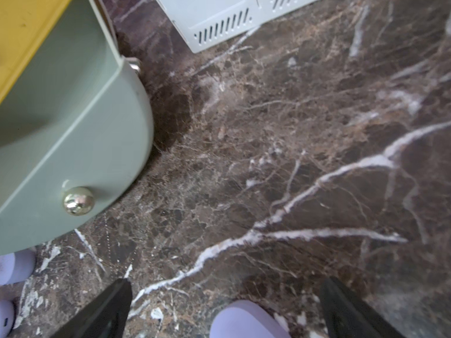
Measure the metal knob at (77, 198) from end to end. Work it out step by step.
Real size ≈ 2.2 cm
Edge pixels: (76, 187), (80, 215)
Size in pixels = sqrt((80 - 76)^2 + (215 - 187)^2) = 28 px
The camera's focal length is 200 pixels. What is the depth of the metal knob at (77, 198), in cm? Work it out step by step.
Distance from the camera = focal length * real size / size in pixels = 200 * 2.2 / 28 = 15.7 cm
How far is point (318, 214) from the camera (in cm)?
13.9
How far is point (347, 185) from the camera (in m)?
0.14
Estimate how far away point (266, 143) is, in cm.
16.7
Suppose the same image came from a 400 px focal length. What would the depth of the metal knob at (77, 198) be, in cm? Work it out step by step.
Distance from the camera = focal length * real size / size in pixels = 400 * 2.2 / 28 = 31.4 cm
